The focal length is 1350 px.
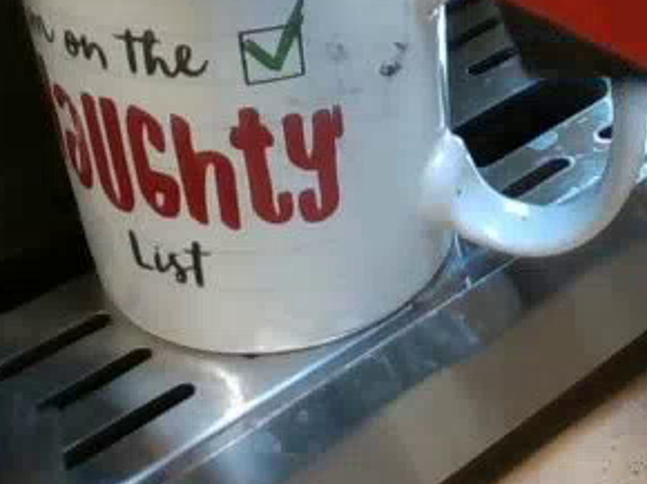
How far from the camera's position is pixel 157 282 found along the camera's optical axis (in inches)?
11.05

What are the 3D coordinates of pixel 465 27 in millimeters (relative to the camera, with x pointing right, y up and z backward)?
(40, 61, -384)

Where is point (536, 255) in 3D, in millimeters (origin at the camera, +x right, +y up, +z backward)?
(44, -3, -280)

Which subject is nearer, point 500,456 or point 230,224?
point 230,224

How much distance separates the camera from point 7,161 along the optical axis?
342mm

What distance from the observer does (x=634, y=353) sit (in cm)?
34.8

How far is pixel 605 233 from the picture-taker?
1.021 ft

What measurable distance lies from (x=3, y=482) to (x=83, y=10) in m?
0.147

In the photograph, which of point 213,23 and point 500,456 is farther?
point 500,456

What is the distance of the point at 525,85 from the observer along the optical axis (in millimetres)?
357

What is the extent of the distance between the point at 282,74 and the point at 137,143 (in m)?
0.032

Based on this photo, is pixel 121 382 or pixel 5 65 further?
pixel 5 65

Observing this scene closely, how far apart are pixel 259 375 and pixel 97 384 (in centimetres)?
3.4

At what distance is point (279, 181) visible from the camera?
0.262 metres

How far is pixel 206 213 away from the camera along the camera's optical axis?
0.267 m

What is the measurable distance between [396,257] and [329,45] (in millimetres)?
54

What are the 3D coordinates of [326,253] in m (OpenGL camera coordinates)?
(0.001, -0.002, -0.273)

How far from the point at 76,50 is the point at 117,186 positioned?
0.101 feet

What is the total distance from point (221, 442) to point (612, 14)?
15.9 centimetres

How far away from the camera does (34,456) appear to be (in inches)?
4.72

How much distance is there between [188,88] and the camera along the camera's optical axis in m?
0.250
